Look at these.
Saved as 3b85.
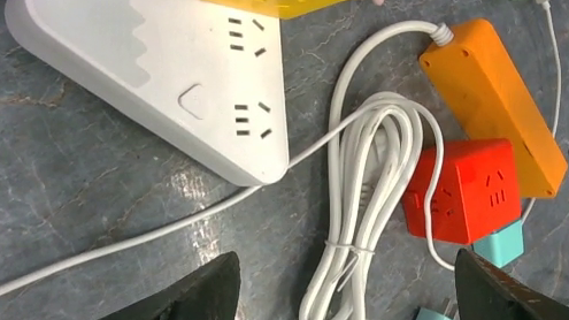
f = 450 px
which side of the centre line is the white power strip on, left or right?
left
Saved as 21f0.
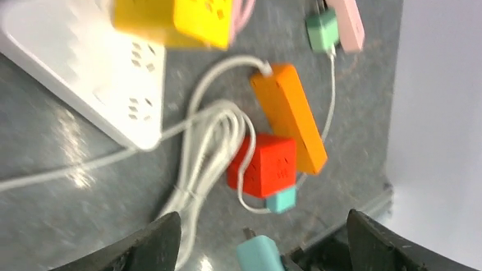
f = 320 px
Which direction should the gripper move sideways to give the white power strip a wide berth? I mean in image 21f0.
right
